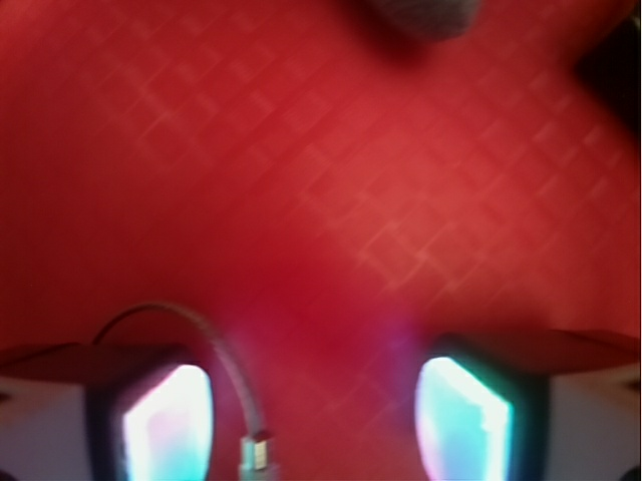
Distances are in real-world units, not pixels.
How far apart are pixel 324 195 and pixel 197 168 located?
0.026 m

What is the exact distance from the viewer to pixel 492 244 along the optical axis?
6.4 cm

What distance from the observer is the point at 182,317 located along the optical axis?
66 mm

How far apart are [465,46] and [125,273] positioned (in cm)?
8.4

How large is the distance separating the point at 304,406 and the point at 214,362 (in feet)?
0.065

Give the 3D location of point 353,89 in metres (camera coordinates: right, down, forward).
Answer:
(0.010, -0.031, 0.065)

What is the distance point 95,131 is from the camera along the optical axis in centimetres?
6.7

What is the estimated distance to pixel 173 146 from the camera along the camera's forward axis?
2.60 inches

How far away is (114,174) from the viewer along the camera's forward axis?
2.64 inches

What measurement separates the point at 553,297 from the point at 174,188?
7.9cm

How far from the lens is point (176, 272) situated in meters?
0.066

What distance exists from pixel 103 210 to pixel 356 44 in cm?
6.2

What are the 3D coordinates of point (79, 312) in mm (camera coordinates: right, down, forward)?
(-47, 14, 66)

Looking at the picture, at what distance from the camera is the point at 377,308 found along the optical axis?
0.212 feet

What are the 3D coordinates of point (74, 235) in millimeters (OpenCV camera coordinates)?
(-48, -2, 67)

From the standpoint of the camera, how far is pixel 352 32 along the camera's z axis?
0.217 feet

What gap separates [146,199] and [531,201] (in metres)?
0.077

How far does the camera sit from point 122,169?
6.7cm
